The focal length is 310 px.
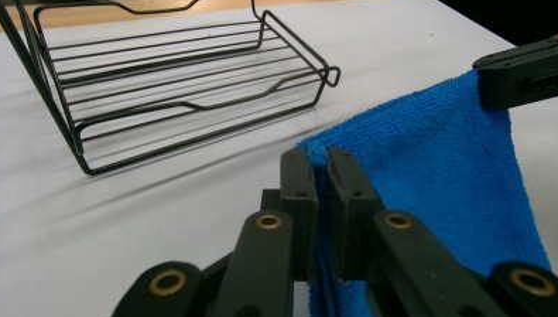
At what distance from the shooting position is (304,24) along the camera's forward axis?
40.8 centimetres

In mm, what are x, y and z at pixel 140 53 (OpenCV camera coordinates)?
(-138, -105, 305)

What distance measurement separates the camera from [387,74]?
362 mm

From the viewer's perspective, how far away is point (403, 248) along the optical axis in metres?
0.06

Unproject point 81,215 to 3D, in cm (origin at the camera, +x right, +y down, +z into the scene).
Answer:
(-12.0, 3.5, 18.7)

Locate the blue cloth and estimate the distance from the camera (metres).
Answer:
[435,177], 0.155 metres

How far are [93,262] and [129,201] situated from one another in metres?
0.04

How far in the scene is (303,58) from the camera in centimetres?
34.1

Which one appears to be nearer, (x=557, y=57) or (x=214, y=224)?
(x=557, y=57)

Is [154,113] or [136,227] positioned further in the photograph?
[154,113]

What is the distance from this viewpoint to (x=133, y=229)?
187 mm

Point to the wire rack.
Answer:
(182, 77)

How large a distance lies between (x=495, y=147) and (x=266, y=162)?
0.15 metres

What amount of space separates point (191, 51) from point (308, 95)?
0.13 metres

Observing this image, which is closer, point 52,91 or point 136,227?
point 136,227

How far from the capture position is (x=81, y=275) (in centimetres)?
16.6

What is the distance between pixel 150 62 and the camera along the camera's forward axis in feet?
0.96

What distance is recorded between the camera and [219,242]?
0.627 feet

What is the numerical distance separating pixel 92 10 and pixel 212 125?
0.26 metres
